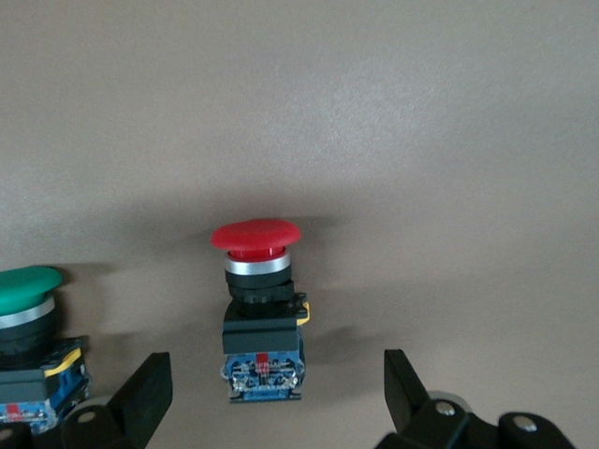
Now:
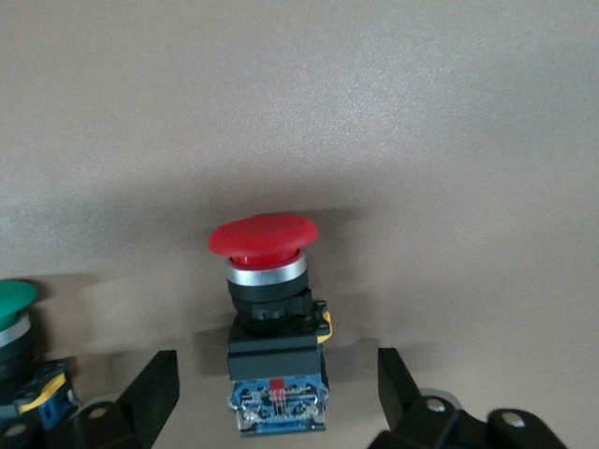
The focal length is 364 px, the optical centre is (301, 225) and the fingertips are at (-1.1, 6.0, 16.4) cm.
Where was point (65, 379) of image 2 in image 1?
[81, 353]
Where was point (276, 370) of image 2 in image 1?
[261, 346]
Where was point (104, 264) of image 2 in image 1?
[119, 255]
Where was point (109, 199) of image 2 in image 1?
[128, 201]
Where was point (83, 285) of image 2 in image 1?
[100, 273]
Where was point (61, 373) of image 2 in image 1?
[78, 348]
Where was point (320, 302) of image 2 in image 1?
[301, 294]
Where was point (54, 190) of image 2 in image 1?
[81, 191]
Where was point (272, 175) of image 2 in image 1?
[266, 186]
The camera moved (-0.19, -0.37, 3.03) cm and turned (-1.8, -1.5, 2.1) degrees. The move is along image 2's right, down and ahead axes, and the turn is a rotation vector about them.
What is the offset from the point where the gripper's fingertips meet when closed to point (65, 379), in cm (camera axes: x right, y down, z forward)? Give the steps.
Same point in image 1: (81, 353)
Lens distortion: small
With the camera's turn undone = (81, 353) rotated by (1.8, 1.5, -2.1) degrees = (101, 346)
Parallax in x = 101 - 65 = 36 px
Pixels from centre = 101 - 301 = -200 px
Depth = (focal length * move right - pixels from centre * move ahead) / parallax = (364 * (-0.19) - (-200) * 3.03) / 36 = (-69.16 - (-606)) / 36 = 536.84 / 36 = 14.9 cm
Right of the camera ~ -9.8 cm
Down from the camera ~ 6.4 cm
From the fingertips = (right, down, depth) - fingertips = (-9.8, 6.4, 14.9) - (-1.1, 6.0, 16.4) = (-8.7, 0.4, -1.5) cm
Between the fingers? no
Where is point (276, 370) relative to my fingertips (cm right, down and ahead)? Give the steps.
Same point in image 1: (261, 346)
Lens distortion: small
With the camera's turn undone = (261, 346) rotated by (1.8, 1.5, -2.1) degrees = (275, 334)
Parallax in y = 334 - 370 = -36 px
Pixels from centre = 334 - 225 = 109 px
Depth = (focal length * move down - pixels from centre * move ahead) / parallax = (364 * (-0.37) - 109 * 3.03) / (-36) = (-134.68 - 330.27) / (-36) = -464.95 / (-36) = 12.9 cm
Right of the camera = (x - centre x) * depth / focal length = (276 - 301) * 12.9 / 364 = -0.9 cm
Down from the camera = (y - centre y) * depth / focal length = (370 - 225) * 12.9 / 364 = 5.1 cm
From the fingertips = (right, down, depth) - fingertips = (-0.9, 5.1, 12.9) - (-1.1, 6.0, 16.4) = (0.2, -0.9, -3.5) cm
Between the fingers? maybe
